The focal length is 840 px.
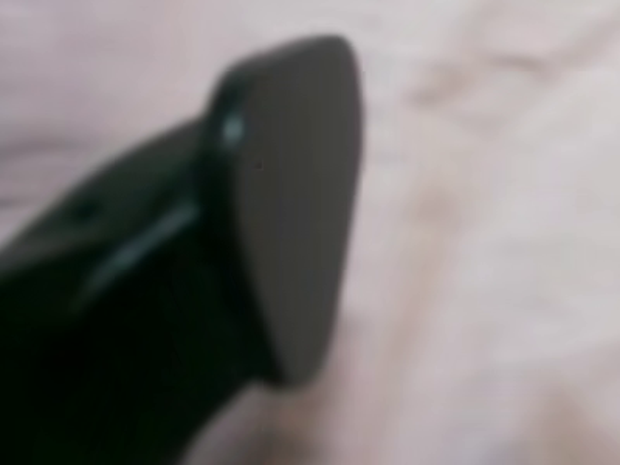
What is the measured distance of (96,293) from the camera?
0.078m

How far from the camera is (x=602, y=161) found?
0.203 metres

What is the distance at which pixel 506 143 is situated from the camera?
19.8 centimetres

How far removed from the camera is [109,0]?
18.4cm

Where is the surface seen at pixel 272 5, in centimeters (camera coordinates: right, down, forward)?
(-0.8, -4.9, 19.0)

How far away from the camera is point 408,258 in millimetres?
191

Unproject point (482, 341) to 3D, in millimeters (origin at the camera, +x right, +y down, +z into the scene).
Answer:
(39, 25, 192)

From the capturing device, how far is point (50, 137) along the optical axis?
0.593 ft

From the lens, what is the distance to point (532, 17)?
202 mm

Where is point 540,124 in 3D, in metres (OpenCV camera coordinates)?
(0.055, -0.026, 0.201)

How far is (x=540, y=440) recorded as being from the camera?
0.629ft

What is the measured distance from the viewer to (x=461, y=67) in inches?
7.77
